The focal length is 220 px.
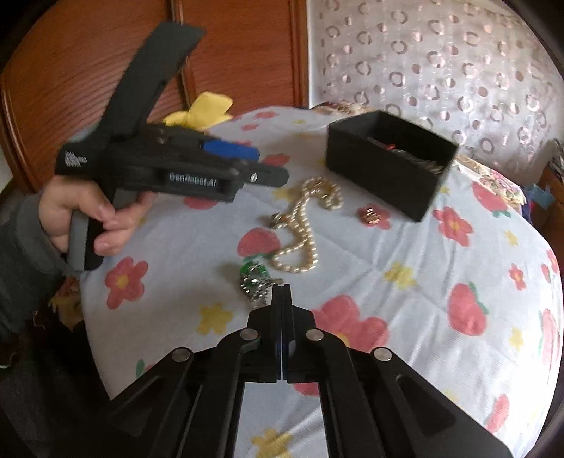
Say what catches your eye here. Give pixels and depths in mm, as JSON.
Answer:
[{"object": "pearls", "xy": [303, 226], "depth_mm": 185}]

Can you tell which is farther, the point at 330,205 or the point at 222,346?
the point at 330,205

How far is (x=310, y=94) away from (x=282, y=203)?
2345 mm

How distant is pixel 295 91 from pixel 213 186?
132.7cm

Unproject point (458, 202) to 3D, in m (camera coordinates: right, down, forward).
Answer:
(0.222, -0.045, 0.203)

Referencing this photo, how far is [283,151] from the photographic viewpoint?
281 millimetres

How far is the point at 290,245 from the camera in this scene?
17.4 cm

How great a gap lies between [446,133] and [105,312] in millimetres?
2208

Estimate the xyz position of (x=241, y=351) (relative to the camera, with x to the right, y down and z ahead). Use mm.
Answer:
(-15, 42, 72)

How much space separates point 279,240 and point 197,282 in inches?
2.91

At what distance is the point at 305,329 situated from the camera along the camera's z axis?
0.087 meters

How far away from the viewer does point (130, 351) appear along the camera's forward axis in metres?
0.116

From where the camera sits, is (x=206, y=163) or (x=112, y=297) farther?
(x=112, y=297)

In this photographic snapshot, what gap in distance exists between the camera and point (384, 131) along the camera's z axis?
10.21 inches

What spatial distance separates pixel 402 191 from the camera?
0.179m

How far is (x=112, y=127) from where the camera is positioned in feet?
0.265

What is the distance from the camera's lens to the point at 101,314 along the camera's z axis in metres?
0.134

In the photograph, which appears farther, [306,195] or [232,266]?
[306,195]
